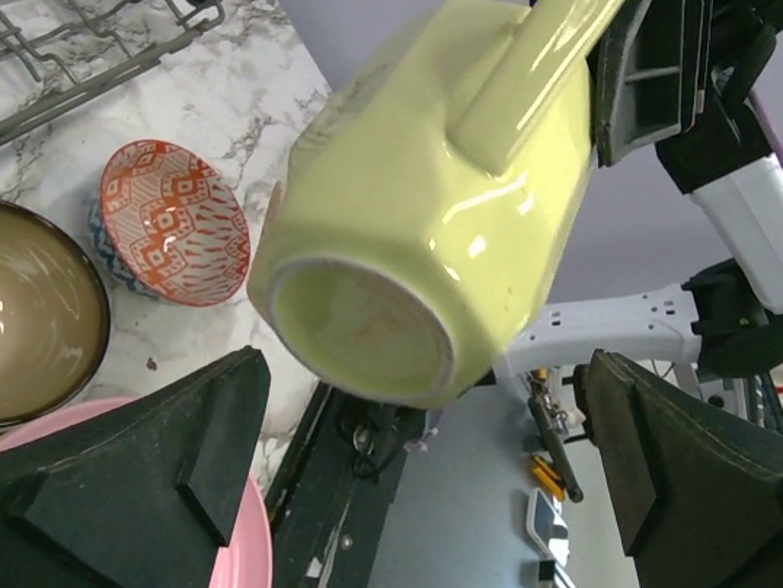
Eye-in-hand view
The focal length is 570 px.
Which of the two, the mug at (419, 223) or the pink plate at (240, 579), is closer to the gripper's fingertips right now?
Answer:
mug
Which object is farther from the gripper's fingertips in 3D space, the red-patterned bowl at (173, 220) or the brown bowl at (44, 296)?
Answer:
red-patterned bowl
